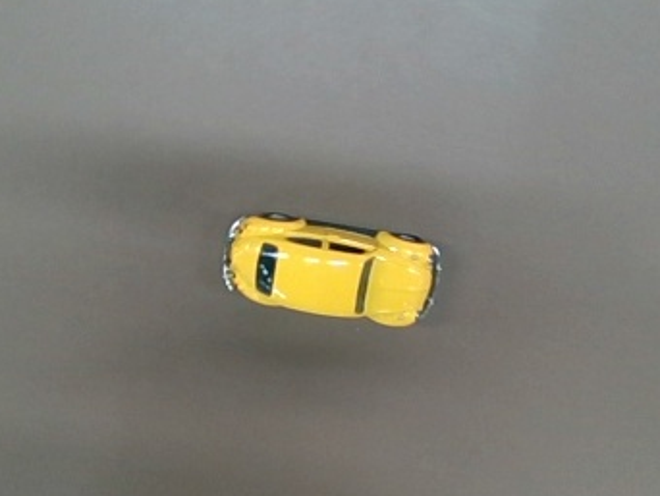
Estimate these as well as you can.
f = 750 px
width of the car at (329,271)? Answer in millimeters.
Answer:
46
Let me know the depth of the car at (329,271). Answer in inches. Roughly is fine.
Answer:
15
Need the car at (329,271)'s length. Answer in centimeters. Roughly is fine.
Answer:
11
